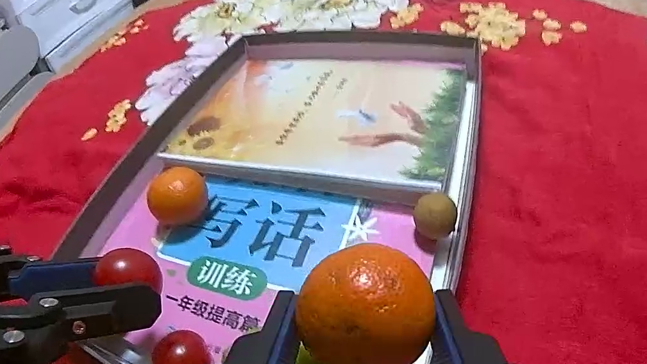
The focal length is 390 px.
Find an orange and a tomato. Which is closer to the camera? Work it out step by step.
Orange: at (365, 305), depth ≈ 9.8 cm
Tomato: at (180, 354), depth ≈ 14.8 cm
Compare the depths: 9.8 < 14.8
Answer: orange
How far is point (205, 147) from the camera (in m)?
0.261
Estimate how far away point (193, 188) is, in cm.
21.8
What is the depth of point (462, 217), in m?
0.179
